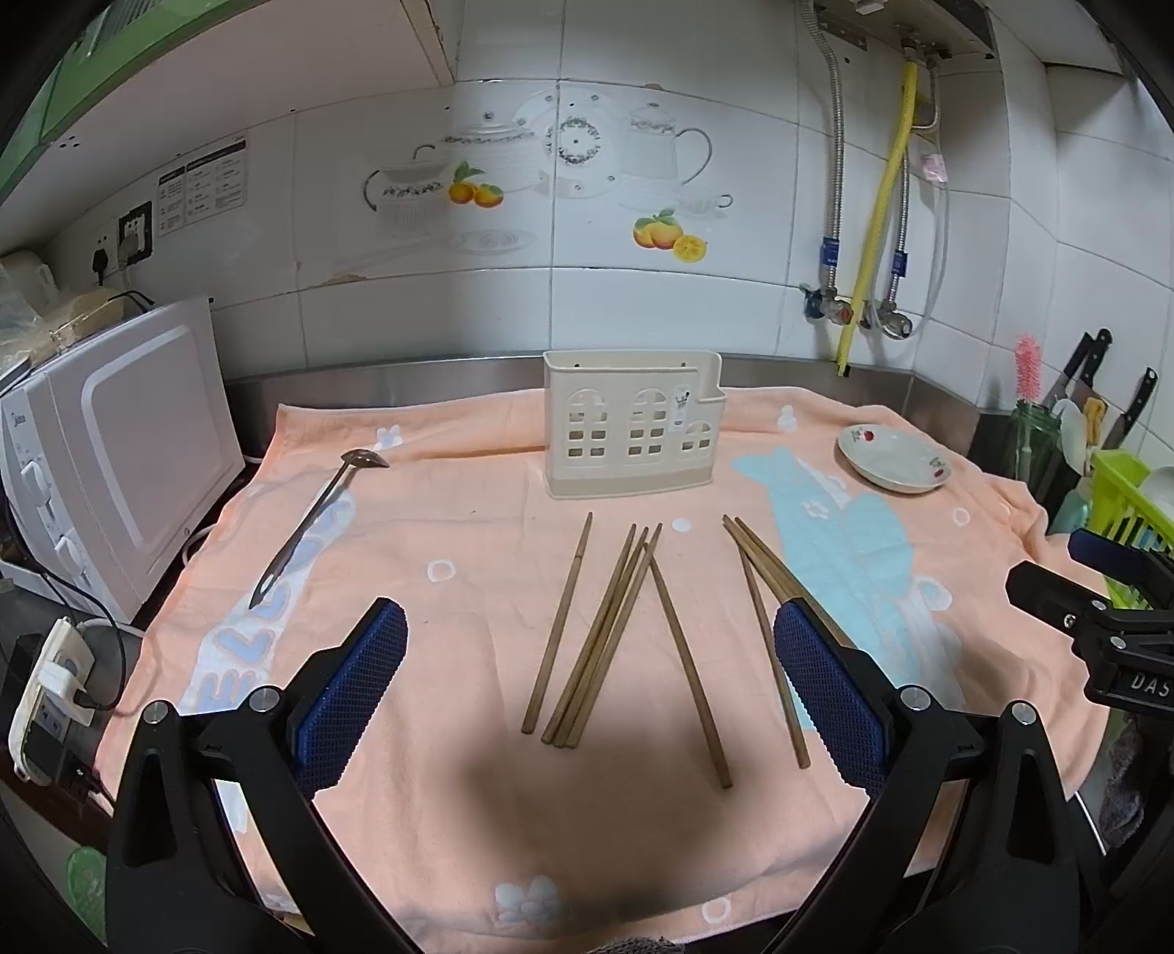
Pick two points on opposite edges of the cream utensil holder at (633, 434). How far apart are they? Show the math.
Real size ≈ 15.7 cm
Edge pixels: (634, 350), (636, 494)
Size in pixels = √((636 - 634)² + (494 - 350)²) = 144 px
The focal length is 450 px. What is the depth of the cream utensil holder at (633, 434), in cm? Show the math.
Distance = focal length × real size / size in pixels = 450 × 15.7 / 144 = 49.1 cm
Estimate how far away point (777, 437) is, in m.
0.628
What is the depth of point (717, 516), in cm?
46.2
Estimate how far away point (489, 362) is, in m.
0.532
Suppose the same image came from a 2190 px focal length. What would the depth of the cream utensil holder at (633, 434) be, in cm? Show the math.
Distance = focal length × real size / size in pixels = 2190 × 15.7 / 144 = 238.8 cm
